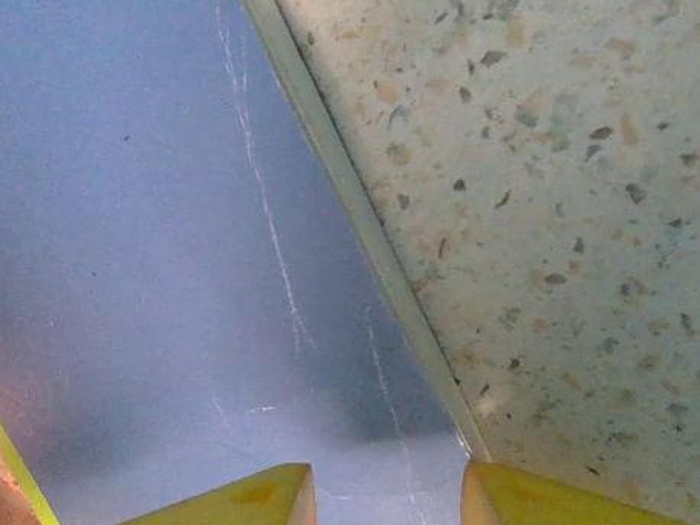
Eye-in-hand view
larger camera distance the point at 271,191 or the point at 118,396 = The point at 118,396
the point at 509,61 distance from viewpoint = 0.071 m
the point at 153,46 depth from viewpoint = 0.096 m
distance from camera to the point at 445,302 = 0.086 m
